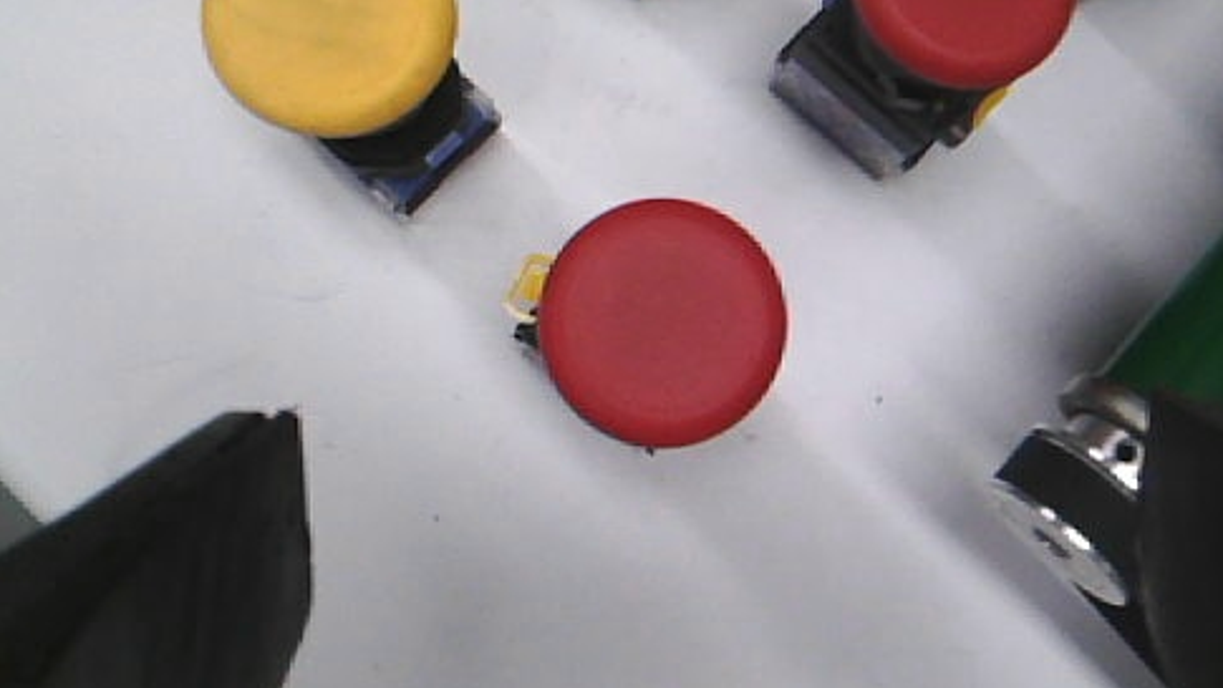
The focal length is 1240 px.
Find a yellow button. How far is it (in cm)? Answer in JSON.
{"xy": [331, 6], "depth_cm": 19.3}
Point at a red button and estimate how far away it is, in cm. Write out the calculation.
Pixel: (661, 316)
Endpoints: (538, 322), (785, 322)
Size in the image = 785 - 538 = 247 px
Real size ≈ 3.8 cm
Depth = focal length * real size / size in the image = 1240 * 3.8 / 247 = 19.1 cm
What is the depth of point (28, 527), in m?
0.24
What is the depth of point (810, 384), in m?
0.27
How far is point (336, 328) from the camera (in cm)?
25.6
